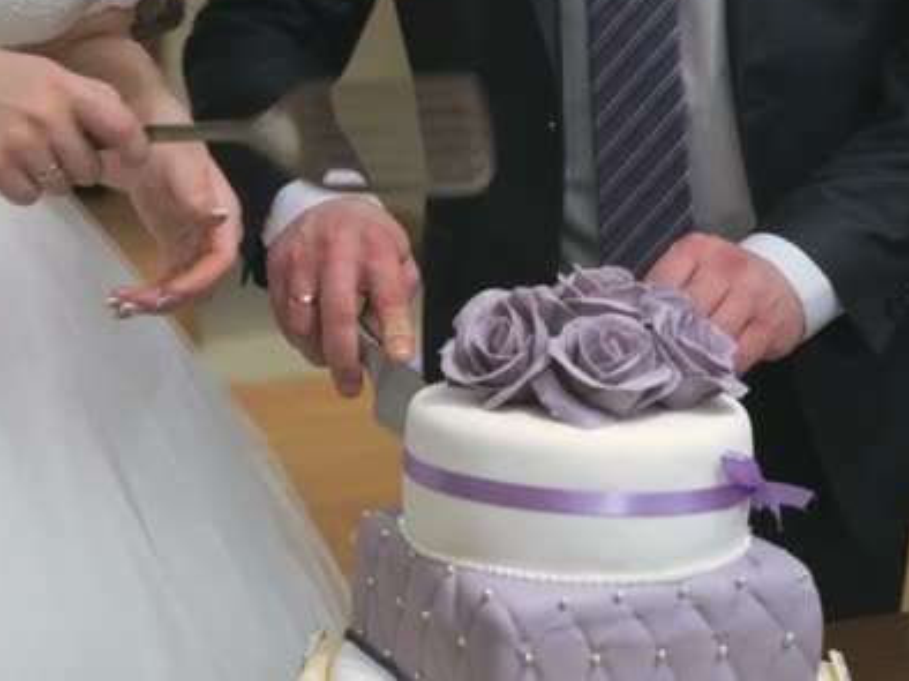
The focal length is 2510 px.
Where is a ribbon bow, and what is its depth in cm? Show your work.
Position in the image: (764, 488)
Edges: (723, 460), (804, 509)
Apparent span = sqrt((804 - 723)**2 + (509 - 460)**2) = 95 px
True span ~ 4.4 cm
Distance from the camera = focal length * true span / apparent span = 2510 * 4.4 / 95 = 116.3 cm
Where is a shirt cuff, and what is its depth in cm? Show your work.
Position in the image: (307, 199)
Edges: (261, 232), (361, 176)
Apparent span = sqrt((361 - 261)**2 + (232 - 176)**2) = 115 px
True span ~ 7.9 cm
Distance from the camera = focal length * true span / apparent span = 2510 * 7.9 / 115 = 172.4 cm
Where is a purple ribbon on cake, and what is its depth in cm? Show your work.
Position in the image: (621, 502)
Edges: (409, 474), (810, 497)
Apparent span = sqrt((810 - 409)**2 + (497 - 474)**2) = 402 px
True span ~ 18.8 cm
Distance from the camera = focal length * true span / apparent span = 2510 * 18.8 / 402 = 117.4 cm
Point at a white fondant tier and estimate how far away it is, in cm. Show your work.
Position in the image: (573, 467)
Edges: (407, 476), (744, 504)
Apparent span = sqrt((744 - 407)**2 + (504 - 476)**2) = 338 px
True span ~ 15.7 cm
Distance from the camera = focal length * true span / apparent span = 2510 * 15.7 / 338 = 116.6 cm
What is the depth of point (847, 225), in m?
1.630
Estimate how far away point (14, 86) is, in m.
1.286
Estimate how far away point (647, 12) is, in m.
1.717
